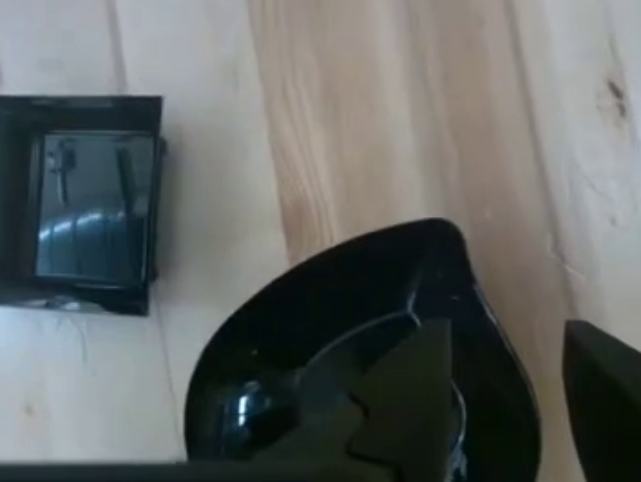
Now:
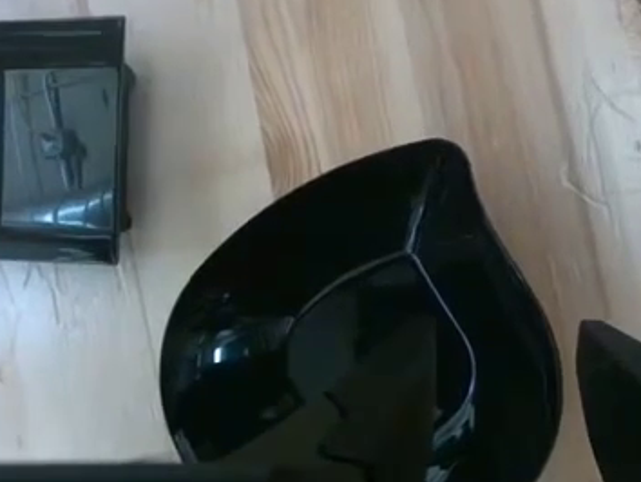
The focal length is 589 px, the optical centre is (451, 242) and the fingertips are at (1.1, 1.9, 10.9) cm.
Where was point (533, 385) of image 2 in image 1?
[515, 437]
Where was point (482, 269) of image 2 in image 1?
[473, 332]
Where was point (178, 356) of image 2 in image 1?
[207, 404]
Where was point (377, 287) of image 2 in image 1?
[380, 346]
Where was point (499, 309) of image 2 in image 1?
[487, 367]
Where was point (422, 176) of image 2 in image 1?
[424, 251]
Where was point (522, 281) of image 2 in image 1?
[506, 342]
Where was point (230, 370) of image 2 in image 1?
[253, 416]
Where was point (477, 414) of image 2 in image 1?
[467, 463]
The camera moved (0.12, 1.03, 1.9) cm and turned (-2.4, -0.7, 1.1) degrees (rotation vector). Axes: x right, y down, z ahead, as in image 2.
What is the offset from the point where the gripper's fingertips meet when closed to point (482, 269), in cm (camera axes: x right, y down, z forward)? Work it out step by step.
In image 1: (473, 332)
Lens distortion: small
With the camera's turn undone = (473, 332) rotated by (2.4, 0.7, -1.1) degrees = (482, 306)
Parallax in y = 306 - 269 = 37 px
Pixels from centre = 306 - 242 = 64 px
Depth = (focal length * move down - pixels from centre * move ahead) / parallax = (589 * 1.03 - 64 * 1.9) / 37 = (606.67 - 121.6) / 37 = 485.07 / 37 = 13.1 cm
Right of the camera = (x - centre x) * depth / focal length = (482 - 451) * 13.1 / 589 = 0.7 cm
Down from the camera = (y - centre y) * depth / focal length = (269 - 242) * 13.1 / 589 = 0.6 cm
From the fingertips = (right, down, depth) - fingertips = (0.7, 0.6, 13.1) - (1.1, 1.9, 10.9) = (-0.4, -1.3, 2.2) cm
Between the fingers? no
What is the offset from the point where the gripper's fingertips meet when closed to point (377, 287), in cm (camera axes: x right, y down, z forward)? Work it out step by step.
In image 1: (380, 346)
Lens distortion: small
With the camera's turn undone = (380, 346) rotated by (2.4, 0.7, -1.1) degrees = (389, 322)
Parallax in y = 322 - 287 = 35 px
Pixels from centre = 322 - 242 = 80 px
Depth = (focal length * move down - pixels from centre * move ahead) / parallax = (589 * 1.03 - 80 * 1.9) / 35 = (606.67 - 152) / 35 = 454.67 / 35 = 13.0 cm
Right of the camera = (x - centre x) * depth / focal length = (377 - 451) * 13.0 / 589 = -1.6 cm
Down from the camera = (y - centre y) * depth / focal length = (287 - 242) * 13.0 / 589 = 1.0 cm
From the fingertips = (right, down, depth) - fingertips = (-1.6, 1.0, 13.0) - (1.1, 1.9, 10.9) = (-2.7, -0.9, 2.1) cm
Between the fingers? no
